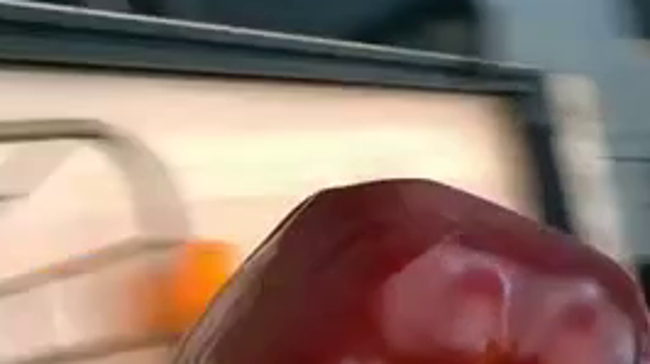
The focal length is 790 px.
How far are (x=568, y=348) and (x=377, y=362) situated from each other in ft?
0.070

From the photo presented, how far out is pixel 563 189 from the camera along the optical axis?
660mm

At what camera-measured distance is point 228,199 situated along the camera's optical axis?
1.286ft

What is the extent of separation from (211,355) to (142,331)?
0.807 feet

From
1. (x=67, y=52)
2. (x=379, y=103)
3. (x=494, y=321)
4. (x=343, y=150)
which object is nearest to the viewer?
(x=494, y=321)

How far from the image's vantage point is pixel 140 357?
332 millimetres

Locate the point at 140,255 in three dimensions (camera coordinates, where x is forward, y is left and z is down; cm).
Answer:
(34.4, 8.0, 3.2)

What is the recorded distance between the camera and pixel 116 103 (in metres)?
0.356

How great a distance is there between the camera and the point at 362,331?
0.282ft

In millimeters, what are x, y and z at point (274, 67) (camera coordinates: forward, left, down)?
(428, 26, -59)

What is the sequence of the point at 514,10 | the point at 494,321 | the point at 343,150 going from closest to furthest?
the point at 494,321, the point at 343,150, the point at 514,10

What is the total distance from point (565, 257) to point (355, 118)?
0.397 m

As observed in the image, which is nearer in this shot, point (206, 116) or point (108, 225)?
point (108, 225)

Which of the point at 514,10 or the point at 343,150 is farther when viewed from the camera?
the point at 514,10

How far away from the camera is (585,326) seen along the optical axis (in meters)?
0.087

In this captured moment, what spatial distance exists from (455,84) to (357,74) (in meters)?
0.115

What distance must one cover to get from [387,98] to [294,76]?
9.5 cm

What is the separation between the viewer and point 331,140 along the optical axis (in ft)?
1.521

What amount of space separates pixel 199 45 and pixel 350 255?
0.307 meters

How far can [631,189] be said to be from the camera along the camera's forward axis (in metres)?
3.175

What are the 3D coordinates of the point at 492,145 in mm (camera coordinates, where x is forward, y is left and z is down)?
(614, -129, -27)

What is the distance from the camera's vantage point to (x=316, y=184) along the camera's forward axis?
445 millimetres
